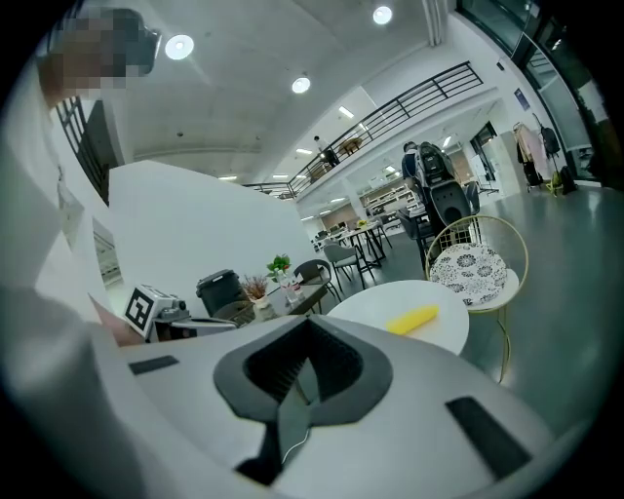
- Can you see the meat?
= No.
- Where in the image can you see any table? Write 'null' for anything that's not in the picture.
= (375, 305)
